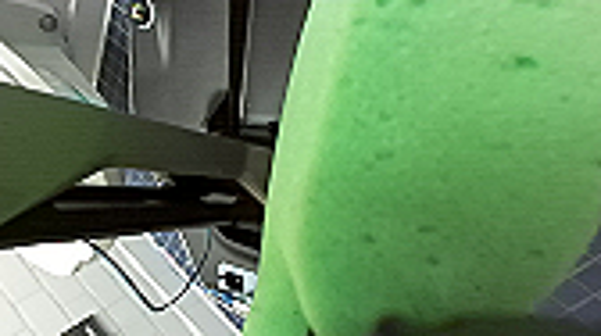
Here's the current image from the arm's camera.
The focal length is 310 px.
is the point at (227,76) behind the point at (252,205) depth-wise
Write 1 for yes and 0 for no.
1
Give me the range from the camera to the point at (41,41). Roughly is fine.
0.85 metres.
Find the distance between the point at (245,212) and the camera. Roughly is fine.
0.28 metres.
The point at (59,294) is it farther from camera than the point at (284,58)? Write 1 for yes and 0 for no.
1
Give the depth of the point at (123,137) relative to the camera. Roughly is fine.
0.17 metres.
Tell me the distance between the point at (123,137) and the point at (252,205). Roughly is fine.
0.14 metres.
